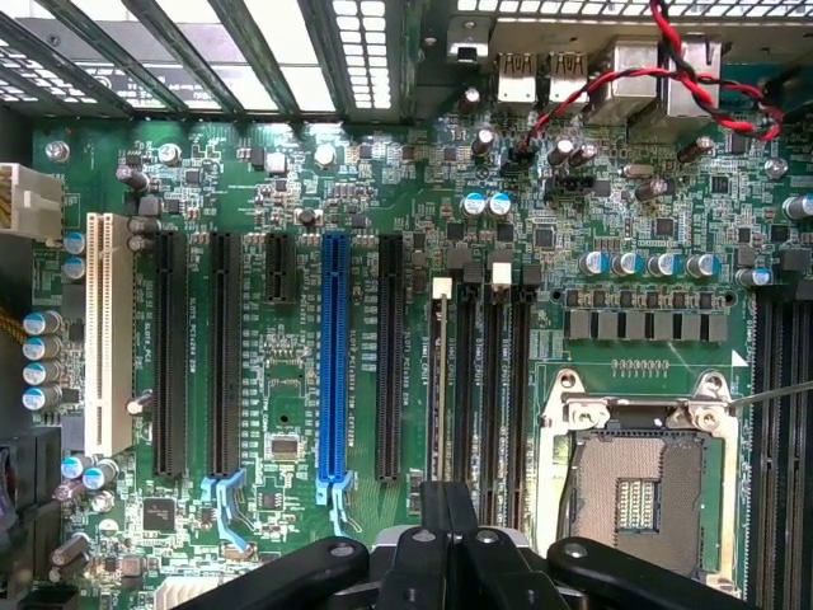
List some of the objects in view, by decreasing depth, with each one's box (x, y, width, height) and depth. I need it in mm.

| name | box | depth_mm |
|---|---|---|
| green computer motherboard | [34, 114, 776, 495] | 190 |
| black memory slot | [479, 286, 25, 239] | 187 |
| blue and silver capacitor | [81, 460, 37, 31] | 182 |
| blue and silver capacitor | [647, 253, 33, 24] | 182 |
| blue and silver capacitor | [578, 250, 29, 26] | 182 |
| blue and silver capacitor | [61, 455, 33, 24] | 181 |
| black expansion slot | [151, 231, 37, 246] | 181 |
| blue and silver capacitor | [460, 192, 27, 27] | 181 |
| blue expansion slot | [316, 233, 35, 273] | 181 |
| blue and silver capacitor | [62, 257, 24, 24] | 180 |
| black expansion slot | [375, 234, 30, 248] | 180 |
| blue and silver capacitor | [23, 310, 39, 27] | 180 |
| black expansion slot | [208, 233, 33, 244] | 180 |
| blue and silver capacitor | [22, 384, 40, 28] | 180 |
| blue and silver capacitor | [23, 361, 39, 25] | 180 |
| blue and silver capacitor | [22, 337, 40, 24] | 180 |
| black memory slot | [452, 283, 28, 201] | 179 |
| black expansion slot | [265, 231, 32, 74] | 179 |
| black memory slot | [506, 286, 30, 243] | 177 |
| white expansion slot | [84, 214, 49, 242] | 173 |

